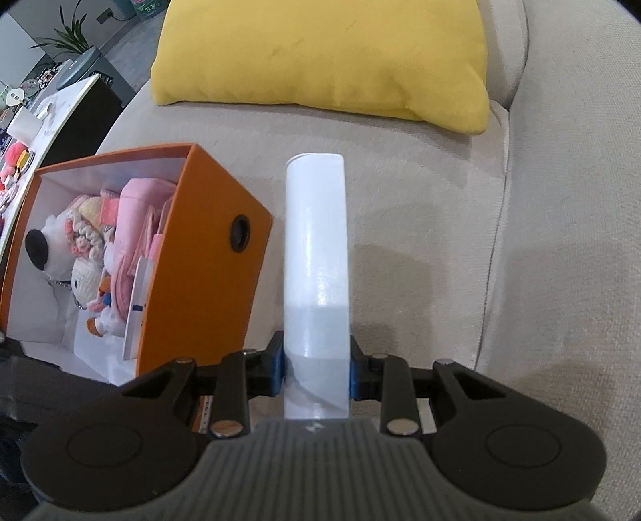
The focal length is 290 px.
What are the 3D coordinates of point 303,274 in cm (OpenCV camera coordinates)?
(-0.4, 0.1, 12.0)

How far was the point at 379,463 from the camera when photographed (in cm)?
4.4

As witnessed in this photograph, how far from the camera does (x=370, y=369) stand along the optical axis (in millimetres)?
103

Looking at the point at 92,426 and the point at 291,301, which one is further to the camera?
the point at 291,301

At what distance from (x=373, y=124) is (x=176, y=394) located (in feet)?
0.824

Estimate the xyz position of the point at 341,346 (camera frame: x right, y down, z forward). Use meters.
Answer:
(0.011, 0.029, 0.116)

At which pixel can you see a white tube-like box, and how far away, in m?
(315,257), 0.120 m

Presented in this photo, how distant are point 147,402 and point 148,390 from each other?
0.013 metres

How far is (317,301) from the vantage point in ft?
0.387

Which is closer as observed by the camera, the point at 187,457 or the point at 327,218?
the point at 187,457

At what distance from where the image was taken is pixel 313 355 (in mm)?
115

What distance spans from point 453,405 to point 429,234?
17.2 centimetres

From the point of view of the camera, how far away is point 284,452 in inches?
1.90

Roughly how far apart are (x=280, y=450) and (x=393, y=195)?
20.9 centimetres

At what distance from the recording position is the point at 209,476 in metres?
0.040

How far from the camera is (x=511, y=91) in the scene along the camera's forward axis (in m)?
0.175

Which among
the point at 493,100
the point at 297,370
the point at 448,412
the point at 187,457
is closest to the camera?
the point at 187,457

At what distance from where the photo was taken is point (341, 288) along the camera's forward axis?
0.119 meters
